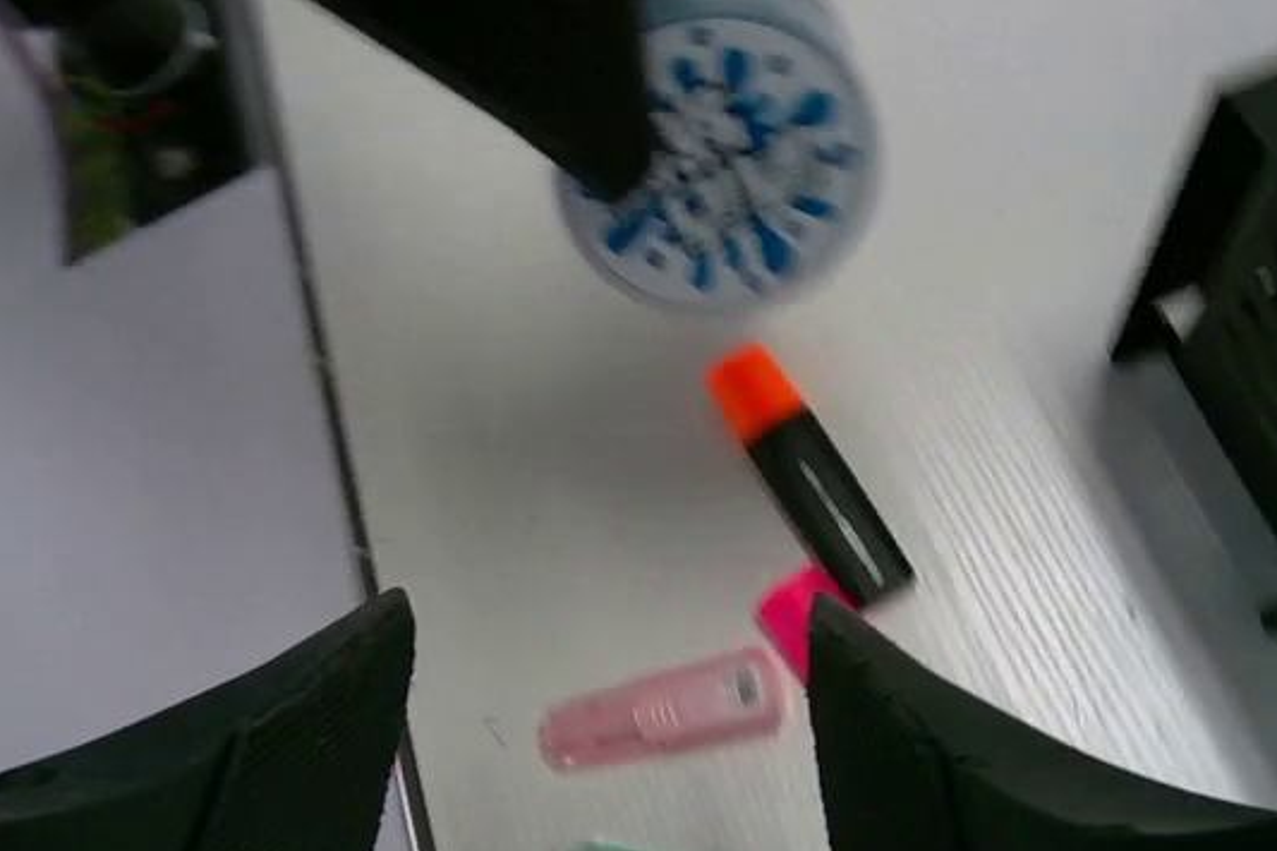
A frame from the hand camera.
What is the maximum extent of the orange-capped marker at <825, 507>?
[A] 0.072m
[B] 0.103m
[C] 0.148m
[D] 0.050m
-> [B]
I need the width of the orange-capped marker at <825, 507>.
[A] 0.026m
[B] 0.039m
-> [A]
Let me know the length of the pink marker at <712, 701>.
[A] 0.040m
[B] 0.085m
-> [B]
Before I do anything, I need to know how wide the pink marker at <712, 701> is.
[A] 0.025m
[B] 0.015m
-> [A]
